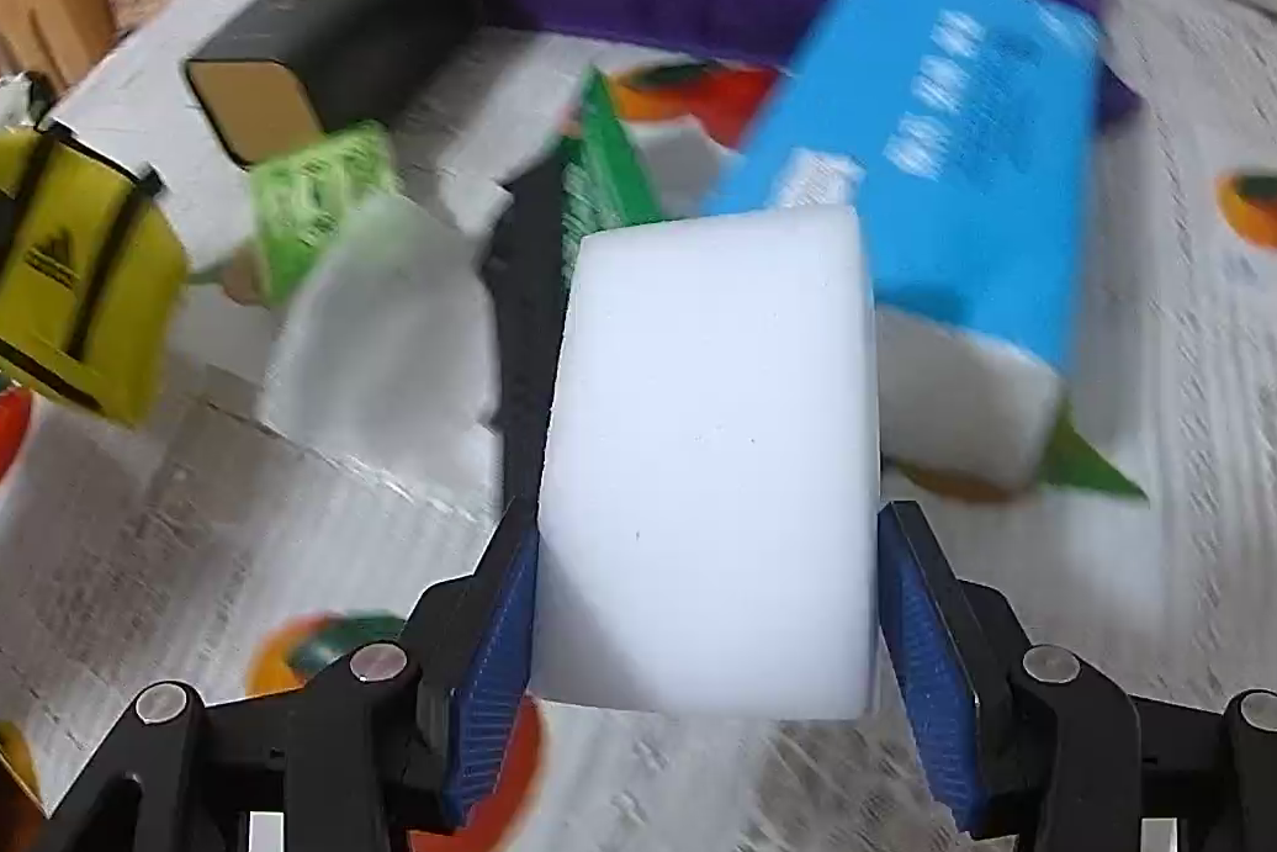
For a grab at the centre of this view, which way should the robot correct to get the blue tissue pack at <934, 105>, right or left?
right

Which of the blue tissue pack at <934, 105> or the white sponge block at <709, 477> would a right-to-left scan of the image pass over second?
the white sponge block

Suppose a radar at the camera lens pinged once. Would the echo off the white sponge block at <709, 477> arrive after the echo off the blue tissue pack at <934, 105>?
no

